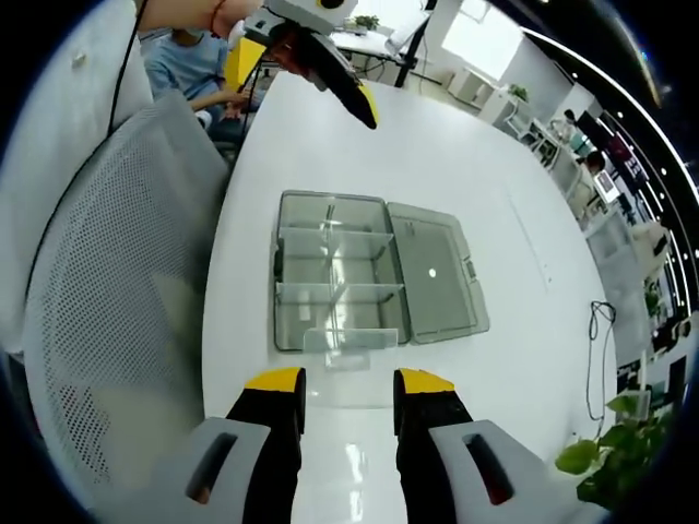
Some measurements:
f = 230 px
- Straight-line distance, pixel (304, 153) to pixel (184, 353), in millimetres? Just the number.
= 319
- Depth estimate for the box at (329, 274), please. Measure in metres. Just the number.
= 0.246
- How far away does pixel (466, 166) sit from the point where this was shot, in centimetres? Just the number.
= 44.1
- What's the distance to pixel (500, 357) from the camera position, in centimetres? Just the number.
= 25.0
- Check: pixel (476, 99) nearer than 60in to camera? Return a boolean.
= false
